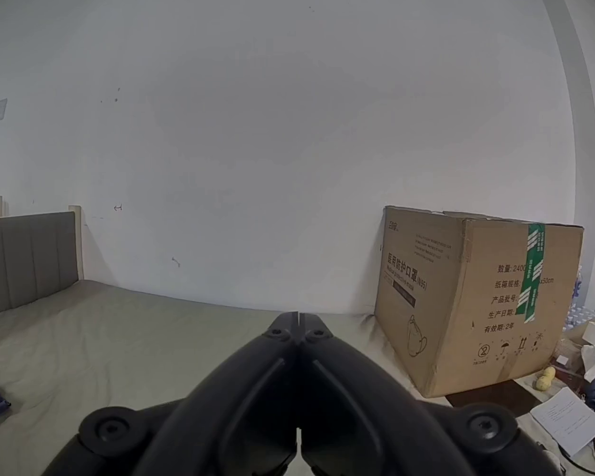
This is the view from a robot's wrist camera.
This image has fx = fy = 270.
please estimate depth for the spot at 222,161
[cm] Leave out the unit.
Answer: 111.2
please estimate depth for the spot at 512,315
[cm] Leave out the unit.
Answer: 57.6
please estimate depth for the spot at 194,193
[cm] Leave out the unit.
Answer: 113.1
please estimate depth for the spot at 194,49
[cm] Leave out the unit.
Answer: 101.6
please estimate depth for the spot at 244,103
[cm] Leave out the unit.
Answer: 107.1
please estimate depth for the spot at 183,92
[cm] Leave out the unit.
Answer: 105.3
